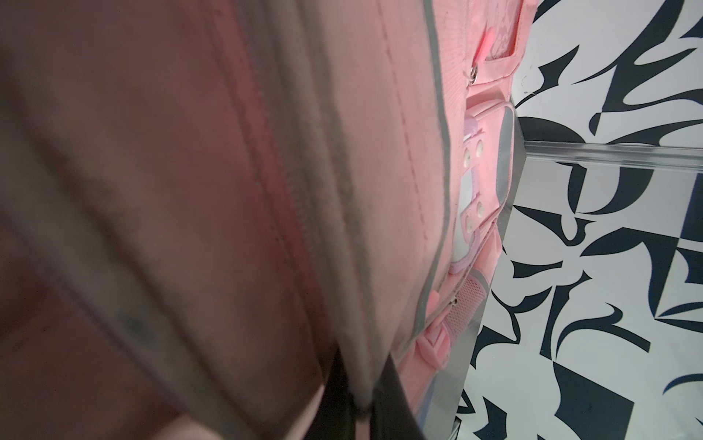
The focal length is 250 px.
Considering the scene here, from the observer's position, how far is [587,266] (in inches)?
22.77

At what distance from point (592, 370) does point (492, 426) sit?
274mm

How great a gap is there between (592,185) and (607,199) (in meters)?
0.04

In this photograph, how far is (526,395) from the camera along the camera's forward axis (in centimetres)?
60.8

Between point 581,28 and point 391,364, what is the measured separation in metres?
0.48

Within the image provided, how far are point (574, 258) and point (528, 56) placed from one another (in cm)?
46.5

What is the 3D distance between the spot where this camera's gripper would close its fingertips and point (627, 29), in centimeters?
49.5

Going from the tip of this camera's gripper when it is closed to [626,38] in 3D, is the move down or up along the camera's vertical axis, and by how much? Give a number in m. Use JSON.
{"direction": "up", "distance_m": 0.268}

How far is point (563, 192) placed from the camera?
2.057 feet

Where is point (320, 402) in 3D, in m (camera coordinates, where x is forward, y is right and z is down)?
(0.063, -0.010, 0.046)

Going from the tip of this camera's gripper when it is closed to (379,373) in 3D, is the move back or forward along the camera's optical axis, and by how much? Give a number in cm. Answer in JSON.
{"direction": "back", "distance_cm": 2.3}

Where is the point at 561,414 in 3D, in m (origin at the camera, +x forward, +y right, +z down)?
(0.564, 0.467, 0.437)

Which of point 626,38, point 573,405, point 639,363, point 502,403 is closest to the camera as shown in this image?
point 626,38

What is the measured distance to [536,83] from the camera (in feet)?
1.48

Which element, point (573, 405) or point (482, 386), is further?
point (482, 386)

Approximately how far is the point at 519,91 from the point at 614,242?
0.40 meters

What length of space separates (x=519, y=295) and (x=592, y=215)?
0.25 metres

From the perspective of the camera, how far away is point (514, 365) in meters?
0.63

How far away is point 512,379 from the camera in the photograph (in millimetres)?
631

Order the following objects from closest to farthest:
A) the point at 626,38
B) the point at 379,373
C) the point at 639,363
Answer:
the point at 379,373 < the point at 626,38 < the point at 639,363

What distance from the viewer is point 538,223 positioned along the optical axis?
0.65 metres

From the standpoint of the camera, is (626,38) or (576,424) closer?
(626,38)

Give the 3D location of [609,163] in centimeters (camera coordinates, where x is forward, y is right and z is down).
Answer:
(58.1, 59.6, -10.6)

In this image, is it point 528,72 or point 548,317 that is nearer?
point 528,72

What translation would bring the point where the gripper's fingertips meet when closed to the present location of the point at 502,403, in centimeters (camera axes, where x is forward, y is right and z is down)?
(54.1, 37.2, 41.3)

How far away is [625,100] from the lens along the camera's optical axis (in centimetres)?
43.1

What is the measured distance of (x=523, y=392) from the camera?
61.2 centimetres
